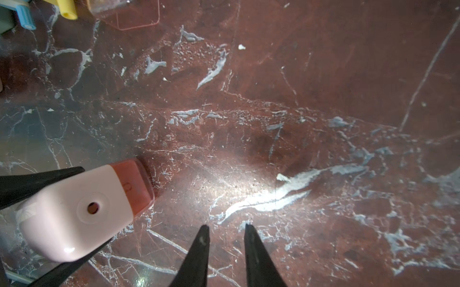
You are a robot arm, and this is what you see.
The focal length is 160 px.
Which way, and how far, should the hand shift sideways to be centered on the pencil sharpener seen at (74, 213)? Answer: 106 millimeters to the left
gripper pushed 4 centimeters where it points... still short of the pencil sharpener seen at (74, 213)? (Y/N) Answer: N
